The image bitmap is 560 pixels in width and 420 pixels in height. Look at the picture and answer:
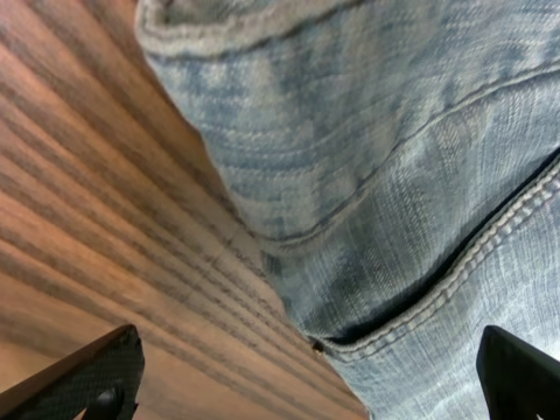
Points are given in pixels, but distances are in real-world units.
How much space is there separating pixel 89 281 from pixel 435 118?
9.4 cm

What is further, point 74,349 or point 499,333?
point 74,349

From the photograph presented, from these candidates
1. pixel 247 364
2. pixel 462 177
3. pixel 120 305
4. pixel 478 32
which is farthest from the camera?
pixel 247 364

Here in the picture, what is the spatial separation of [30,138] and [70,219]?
0.021 meters

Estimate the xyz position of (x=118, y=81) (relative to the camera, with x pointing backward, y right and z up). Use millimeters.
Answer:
(-75, -31, 25)

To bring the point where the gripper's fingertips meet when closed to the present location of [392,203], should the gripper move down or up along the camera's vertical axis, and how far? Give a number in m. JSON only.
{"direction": "up", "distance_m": 0.035}

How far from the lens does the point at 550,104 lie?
0.263 feet

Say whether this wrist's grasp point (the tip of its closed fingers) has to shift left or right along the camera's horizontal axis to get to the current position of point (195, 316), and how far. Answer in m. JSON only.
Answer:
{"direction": "left", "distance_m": 0.034}

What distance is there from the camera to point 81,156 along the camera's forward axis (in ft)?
0.271

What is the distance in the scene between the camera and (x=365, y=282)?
3.86 inches

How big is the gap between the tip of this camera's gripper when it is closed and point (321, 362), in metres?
0.065

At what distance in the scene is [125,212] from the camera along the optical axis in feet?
0.305

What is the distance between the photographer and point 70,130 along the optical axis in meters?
0.079

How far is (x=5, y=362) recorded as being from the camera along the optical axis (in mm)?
114

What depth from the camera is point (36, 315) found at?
0.349 ft

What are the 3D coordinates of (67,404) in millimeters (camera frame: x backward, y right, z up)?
(-71, -38, -35)

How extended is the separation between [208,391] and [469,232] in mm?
111

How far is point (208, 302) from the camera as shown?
117mm

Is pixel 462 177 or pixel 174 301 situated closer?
pixel 462 177

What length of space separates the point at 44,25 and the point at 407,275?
0.095 meters

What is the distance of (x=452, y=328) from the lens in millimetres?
118

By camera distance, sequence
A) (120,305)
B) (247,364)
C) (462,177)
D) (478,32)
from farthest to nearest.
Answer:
1. (247,364)
2. (120,305)
3. (462,177)
4. (478,32)

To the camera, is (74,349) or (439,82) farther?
(74,349)

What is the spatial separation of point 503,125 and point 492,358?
0.180 feet

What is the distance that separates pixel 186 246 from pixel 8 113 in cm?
4.7

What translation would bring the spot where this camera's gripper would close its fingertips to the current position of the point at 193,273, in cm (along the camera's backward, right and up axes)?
(-1.4, -3.2, 1.6)

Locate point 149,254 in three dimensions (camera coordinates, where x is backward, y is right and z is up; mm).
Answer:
(-102, -34, -12)
